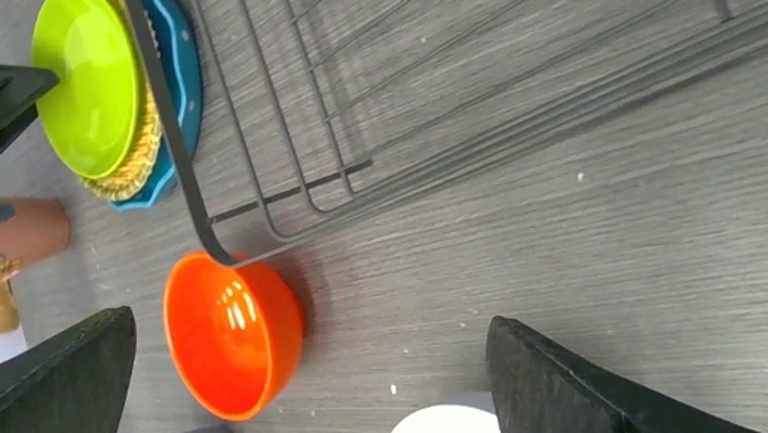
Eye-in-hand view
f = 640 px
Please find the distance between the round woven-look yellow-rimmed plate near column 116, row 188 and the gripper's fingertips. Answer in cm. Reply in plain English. 40.7 cm in a straight line.
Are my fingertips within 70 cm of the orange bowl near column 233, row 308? Yep
